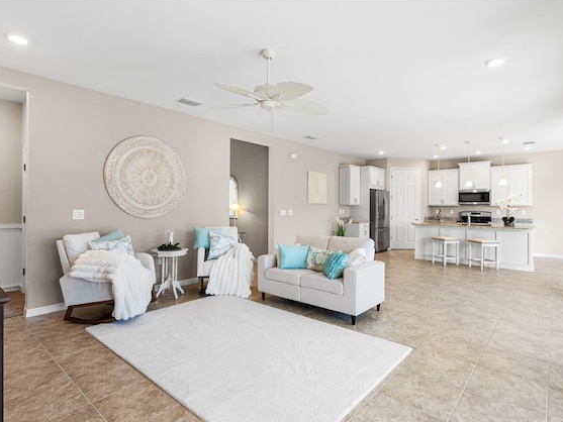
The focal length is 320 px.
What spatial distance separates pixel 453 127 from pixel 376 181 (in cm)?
337

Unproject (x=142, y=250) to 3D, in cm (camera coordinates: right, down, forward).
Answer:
(-199, 57, 457)

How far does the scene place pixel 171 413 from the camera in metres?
1.96

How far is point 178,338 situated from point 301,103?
2.52 metres

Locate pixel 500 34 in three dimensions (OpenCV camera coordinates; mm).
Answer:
(1833, -1474, 2616)

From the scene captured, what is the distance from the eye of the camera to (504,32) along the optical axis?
2.59 m

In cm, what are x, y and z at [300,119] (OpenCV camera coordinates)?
(32, -153, 530)

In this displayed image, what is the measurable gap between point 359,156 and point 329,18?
702cm

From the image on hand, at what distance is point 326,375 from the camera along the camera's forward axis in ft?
7.72

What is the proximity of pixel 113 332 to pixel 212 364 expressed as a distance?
127 centimetres

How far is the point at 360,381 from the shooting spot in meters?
2.28

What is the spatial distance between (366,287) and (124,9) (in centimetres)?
337

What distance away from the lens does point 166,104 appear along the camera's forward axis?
182 inches

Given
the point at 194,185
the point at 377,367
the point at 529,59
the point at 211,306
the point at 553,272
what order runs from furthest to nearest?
1. the point at 553,272
2. the point at 194,185
3. the point at 211,306
4. the point at 529,59
5. the point at 377,367

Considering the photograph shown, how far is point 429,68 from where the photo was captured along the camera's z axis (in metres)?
3.26

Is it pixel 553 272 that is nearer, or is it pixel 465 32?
pixel 465 32

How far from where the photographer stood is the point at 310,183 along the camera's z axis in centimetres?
751

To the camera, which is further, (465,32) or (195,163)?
(195,163)

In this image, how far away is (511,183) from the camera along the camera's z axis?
827 centimetres

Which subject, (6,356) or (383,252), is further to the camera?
(383,252)

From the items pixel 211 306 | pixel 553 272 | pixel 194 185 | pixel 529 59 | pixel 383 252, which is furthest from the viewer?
pixel 383 252

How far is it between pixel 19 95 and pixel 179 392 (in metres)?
4.48

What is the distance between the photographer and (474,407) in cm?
200
